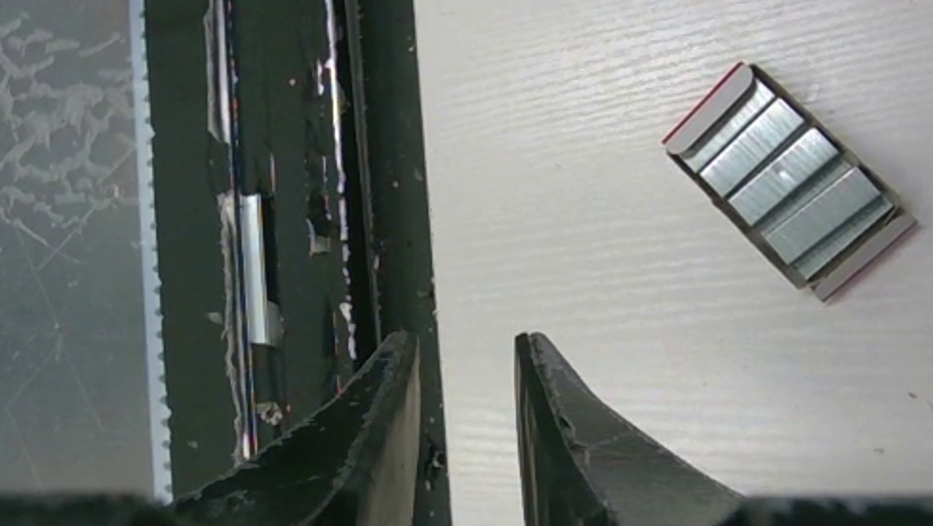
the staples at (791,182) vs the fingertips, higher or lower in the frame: higher
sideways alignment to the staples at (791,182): 0.106 meters right
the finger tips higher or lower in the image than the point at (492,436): higher
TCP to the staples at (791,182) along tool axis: 0.107 meters
